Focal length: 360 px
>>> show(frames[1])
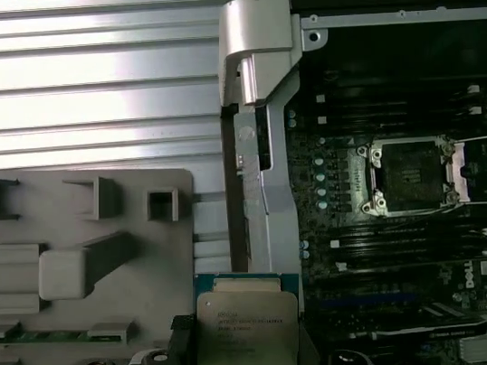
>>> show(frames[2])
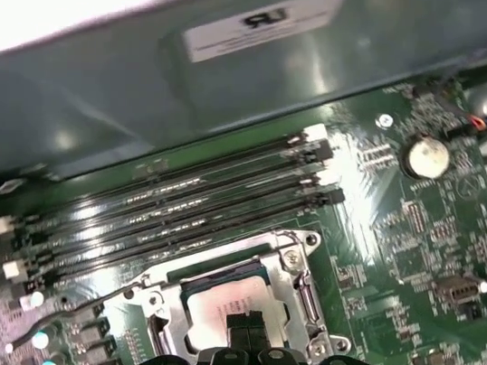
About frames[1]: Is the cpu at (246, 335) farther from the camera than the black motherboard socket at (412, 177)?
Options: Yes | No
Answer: No
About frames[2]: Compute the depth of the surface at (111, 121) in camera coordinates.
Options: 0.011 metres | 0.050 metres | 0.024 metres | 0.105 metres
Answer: 0.105 metres
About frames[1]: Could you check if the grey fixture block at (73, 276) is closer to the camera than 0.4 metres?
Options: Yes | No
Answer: Yes
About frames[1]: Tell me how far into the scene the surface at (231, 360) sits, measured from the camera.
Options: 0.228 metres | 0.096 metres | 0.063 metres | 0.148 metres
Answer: 0.148 metres
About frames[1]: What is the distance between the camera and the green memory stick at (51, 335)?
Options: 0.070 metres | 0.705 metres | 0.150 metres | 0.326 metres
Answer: 0.326 metres
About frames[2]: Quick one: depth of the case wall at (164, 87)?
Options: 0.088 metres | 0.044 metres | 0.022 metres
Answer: 0.088 metres
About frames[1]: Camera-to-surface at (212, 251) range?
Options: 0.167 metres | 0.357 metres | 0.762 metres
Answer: 0.357 metres
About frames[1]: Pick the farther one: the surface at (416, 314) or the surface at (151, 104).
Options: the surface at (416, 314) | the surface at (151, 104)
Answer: the surface at (151, 104)
